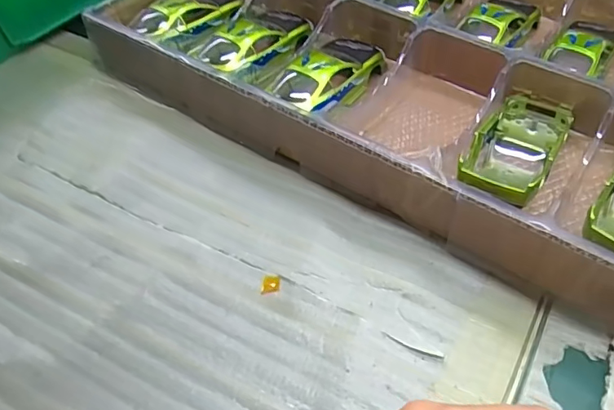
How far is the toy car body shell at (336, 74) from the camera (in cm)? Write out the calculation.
Opposite edges: (283, 100), (382, 51)
Actual size ≈ 9.0 cm
Size in pixels = √((382 - 283)² + (100 - 51)²) = 110 px
Focal length ≈ 520 px
Depth = focal length × actual size / size in pixels = 520 × 9.0 / 110 = 42.5 cm
